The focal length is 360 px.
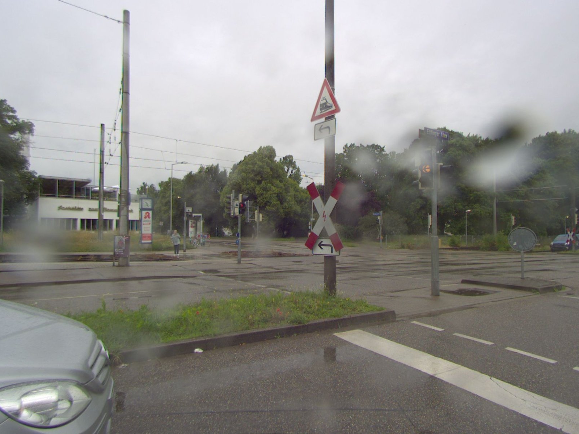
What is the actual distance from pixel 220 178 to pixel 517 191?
55.2 meters

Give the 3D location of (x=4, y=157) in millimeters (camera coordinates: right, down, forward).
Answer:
(-31512, -6337, 37947)

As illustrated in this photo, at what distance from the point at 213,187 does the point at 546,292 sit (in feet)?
245

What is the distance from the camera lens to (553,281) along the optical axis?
9.31m

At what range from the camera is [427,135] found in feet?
27.4

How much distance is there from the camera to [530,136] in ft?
253

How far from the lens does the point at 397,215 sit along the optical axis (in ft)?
175

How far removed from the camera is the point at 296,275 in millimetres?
6655

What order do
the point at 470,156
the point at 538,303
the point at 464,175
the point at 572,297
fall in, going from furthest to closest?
the point at 464,175 > the point at 470,156 > the point at 572,297 > the point at 538,303

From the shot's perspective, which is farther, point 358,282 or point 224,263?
point 224,263

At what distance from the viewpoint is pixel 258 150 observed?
210 feet

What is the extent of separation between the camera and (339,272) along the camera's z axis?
661 cm

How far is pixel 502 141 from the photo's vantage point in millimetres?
60954

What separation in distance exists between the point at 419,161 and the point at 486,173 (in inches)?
2201

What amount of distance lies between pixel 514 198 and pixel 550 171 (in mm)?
13789

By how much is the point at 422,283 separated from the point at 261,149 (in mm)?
57342

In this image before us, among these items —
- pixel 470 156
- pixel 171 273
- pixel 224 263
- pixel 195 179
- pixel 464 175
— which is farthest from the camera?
pixel 195 179

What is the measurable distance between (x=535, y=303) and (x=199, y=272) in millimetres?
10197

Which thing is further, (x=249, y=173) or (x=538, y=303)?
(x=249, y=173)

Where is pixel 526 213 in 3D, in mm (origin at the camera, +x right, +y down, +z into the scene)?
(40128, -465, 62471)

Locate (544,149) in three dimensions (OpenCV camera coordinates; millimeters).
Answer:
(50274, -12808, 72979)

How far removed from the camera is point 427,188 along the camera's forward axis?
326 inches

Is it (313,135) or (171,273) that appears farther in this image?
(171,273)
